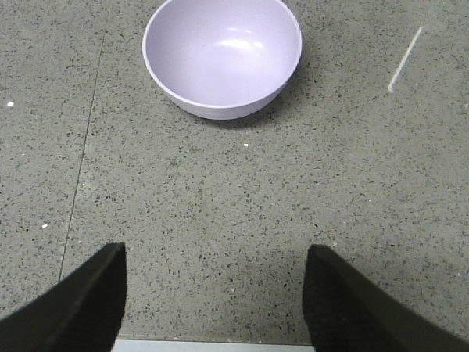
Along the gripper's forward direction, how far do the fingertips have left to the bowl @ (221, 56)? 29.0 cm
